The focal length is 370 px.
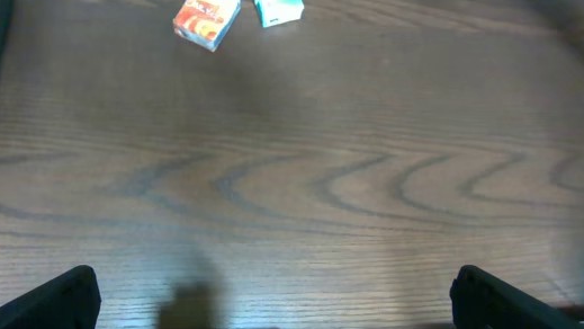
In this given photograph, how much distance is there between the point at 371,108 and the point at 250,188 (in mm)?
185

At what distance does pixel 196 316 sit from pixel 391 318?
0.217 meters

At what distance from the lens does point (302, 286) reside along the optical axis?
0.404 meters

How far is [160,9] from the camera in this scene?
42.5cm

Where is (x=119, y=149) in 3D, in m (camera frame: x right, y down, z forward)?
(-0.187, -0.016, 0.384)

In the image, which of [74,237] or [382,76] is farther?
[382,76]

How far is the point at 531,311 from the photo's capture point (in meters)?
0.071

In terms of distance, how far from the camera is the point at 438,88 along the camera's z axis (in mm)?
496

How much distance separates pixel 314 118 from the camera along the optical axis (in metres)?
0.445

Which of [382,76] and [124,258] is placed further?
[382,76]

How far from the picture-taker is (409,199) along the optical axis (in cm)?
45.4

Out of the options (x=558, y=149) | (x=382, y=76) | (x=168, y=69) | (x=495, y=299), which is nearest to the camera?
(x=495, y=299)

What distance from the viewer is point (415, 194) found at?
0.458 meters

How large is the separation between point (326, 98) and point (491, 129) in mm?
232

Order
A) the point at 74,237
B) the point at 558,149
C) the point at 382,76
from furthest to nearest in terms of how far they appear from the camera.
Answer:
the point at 558,149 → the point at 382,76 → the point at 74,237

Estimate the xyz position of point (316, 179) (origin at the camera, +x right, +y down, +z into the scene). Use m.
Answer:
(0.028, 0.018, 0.432)

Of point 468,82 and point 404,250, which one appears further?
point 468,82

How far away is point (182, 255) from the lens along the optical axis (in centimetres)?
38.0

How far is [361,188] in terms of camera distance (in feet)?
1.453

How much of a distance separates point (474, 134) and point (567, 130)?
6.06 inches

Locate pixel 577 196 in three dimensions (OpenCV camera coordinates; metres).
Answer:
(0.387, 0.043, 0.515)

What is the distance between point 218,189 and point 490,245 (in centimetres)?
34.3

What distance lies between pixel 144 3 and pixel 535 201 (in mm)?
556
